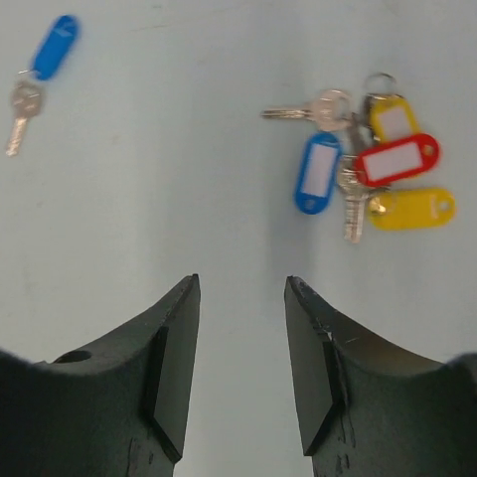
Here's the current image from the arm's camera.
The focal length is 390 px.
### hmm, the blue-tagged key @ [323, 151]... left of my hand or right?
right

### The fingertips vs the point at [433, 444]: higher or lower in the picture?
higher

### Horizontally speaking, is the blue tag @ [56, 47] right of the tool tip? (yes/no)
no

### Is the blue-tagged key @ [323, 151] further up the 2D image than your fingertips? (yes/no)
yes

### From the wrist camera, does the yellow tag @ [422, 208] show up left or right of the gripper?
right

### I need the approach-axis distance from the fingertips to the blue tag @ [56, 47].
18.8 centimeters

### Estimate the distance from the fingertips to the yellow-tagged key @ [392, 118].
14.4 centimeters

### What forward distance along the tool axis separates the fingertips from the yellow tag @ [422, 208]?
7.5 centimeters

